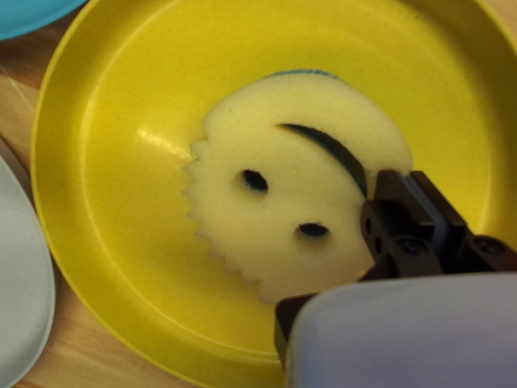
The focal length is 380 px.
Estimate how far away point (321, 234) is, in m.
0.18
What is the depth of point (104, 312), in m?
0.22
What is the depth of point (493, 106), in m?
0.18
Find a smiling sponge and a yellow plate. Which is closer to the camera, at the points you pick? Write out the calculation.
Smiling sponge: at (274, 193), depth ≈ 16.6 cm
Yellow plate: at (154, 57), depth ≈ 19.0 cm
Depths: 16.6 < 19.0
Closer: smiling sponge
